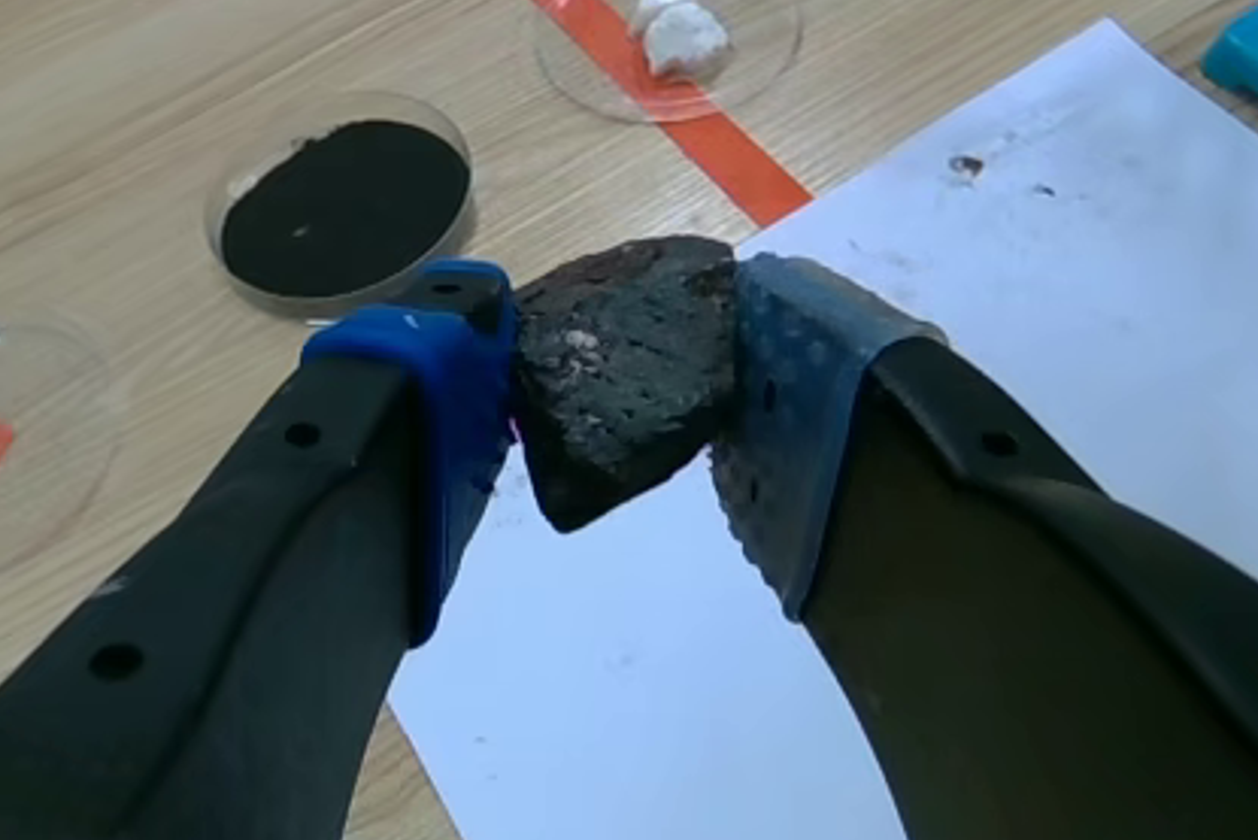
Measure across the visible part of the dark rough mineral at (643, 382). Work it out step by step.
Real span: about 2.5 cm
Opposite edges: (513, 386), (734, 380)
Apparent span = sqrt((734 - 513)^2 + (386 - 380)^2) = 221 px
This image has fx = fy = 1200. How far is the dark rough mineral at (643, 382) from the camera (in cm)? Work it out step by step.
Depth = focal length * real span / apparent span = 1200 * 2.5 / 221 = 13.6 cm
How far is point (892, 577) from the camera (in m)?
0.107
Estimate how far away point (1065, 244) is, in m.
0.336
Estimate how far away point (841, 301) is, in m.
0.121
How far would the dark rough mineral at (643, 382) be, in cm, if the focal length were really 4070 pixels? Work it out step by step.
Depth = focal length * real span / apparent span = 4070 * 2.5 / 221 = 46.0 cm
